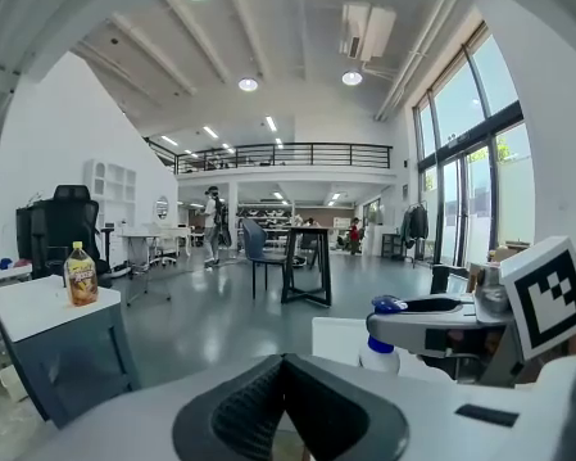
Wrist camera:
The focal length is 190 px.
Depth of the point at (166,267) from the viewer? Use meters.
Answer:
3.09 meters from the camera.
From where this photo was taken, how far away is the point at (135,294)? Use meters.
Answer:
1.71 meters or so.
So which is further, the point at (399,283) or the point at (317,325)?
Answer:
I'd go with the point at (399,283).
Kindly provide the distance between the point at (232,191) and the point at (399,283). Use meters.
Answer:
I'd say 5.54 meters.
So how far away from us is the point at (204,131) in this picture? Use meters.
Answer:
Its depth is about 7.65 meters.
